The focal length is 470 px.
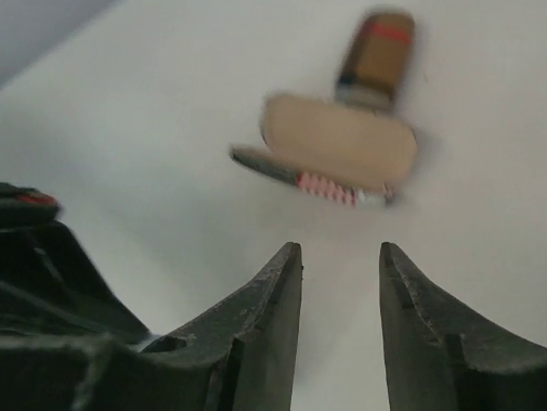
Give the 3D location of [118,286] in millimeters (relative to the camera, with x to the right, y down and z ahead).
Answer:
(-136, 72, 442)

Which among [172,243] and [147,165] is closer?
[172,243]

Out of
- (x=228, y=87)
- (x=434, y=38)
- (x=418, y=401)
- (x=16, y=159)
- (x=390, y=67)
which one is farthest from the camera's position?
(x=16, y=159)

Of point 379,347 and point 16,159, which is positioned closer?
point 379,347

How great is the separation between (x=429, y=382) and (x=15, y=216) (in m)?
0.24

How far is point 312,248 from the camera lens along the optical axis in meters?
0.40

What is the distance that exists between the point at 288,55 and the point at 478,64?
0.703ft

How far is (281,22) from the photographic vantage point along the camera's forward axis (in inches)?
22.84

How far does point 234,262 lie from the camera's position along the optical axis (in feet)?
1.37

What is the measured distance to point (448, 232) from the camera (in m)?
0.37

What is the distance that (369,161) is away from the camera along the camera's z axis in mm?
410

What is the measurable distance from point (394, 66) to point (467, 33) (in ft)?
0.37

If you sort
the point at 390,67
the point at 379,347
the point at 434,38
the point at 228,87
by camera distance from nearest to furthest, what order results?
1. the point at 379,347
2. the point at 390,67
3. the point at 434,38
4. the point at 228,87

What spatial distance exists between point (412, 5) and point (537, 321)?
0.39m

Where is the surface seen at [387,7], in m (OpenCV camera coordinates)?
(0.136, -0.238, 0.539)

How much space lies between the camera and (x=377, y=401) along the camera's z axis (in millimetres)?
321

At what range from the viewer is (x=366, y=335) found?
1.139ft

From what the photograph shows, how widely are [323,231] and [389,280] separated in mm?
296

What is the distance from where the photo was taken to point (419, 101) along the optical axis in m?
0.45

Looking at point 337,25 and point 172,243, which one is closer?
point 172,243

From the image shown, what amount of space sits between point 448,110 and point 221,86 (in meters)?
0.26

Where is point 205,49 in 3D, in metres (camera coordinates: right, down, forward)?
(-0.083, -0.194, 0.594)

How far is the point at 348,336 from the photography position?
35.2 centimetres
